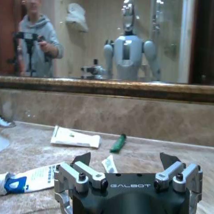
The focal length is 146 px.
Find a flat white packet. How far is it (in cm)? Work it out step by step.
Pixel: (76, 136)
Edge pixels: (52, 134), (99, 145)
Size in the image = sqrt((99 - 52)**2 + (145 - 134)**2) = 48 px
Physical size ~ 17.7 cm
Distance from the camera = focal length * physical size / size in the image = 146 * 17.7 / 48 = 53.8 cm
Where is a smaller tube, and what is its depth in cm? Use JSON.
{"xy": [109, 165], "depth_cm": 39.2}
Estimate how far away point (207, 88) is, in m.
0.521
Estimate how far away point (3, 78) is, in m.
0.719
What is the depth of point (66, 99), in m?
0.673
